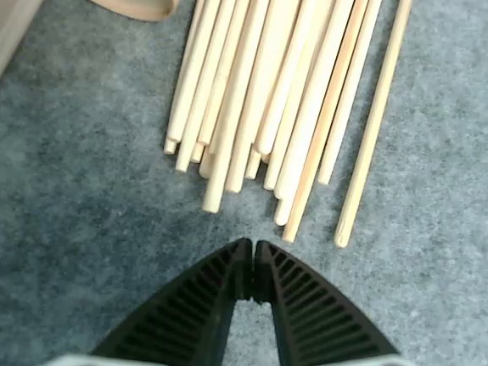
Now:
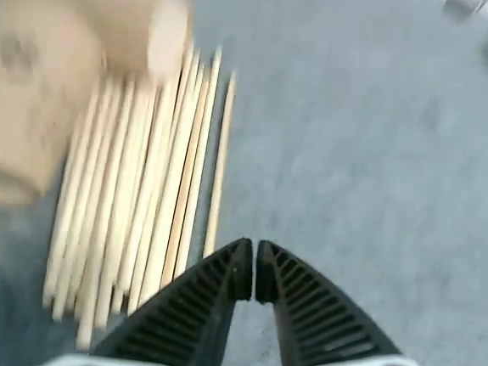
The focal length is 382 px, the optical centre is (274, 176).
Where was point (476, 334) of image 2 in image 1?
out of view
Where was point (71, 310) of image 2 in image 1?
[197, 162]
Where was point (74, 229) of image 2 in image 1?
[209, 65]
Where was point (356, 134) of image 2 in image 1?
out of view
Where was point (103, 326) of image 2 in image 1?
[234, 194]
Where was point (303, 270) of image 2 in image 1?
on the gripper
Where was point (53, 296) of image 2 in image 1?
[178, 144]
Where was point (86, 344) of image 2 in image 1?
[213, 210]
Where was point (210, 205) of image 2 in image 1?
[379, 67]
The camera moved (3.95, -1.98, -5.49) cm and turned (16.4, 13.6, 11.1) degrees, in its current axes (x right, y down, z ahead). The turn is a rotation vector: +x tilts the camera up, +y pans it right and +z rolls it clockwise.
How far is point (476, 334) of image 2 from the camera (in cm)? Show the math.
In image 1: out of view, so can't triangulate
Depth by eye: about 25.2 cm
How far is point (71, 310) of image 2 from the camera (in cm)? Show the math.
In image 1: (197, 162)
Lens distortion: small
With the camera's turn undone = (197, 162) rotated by (-16.4, -13.6, -11.1) degrees = (101, 304)
Disparity in x = 101 - 71 = 30 px
Pixels from centre = 101 - 274 = -173 px
Depth = (focal length * move right - pixels from centre * move ahead) / disparity = (382 * 3.95 - (-173) * (-5.49)) / 30 = (1508.9 - 949.77) / 30 = 559.13 / 30 = 18.6 cm
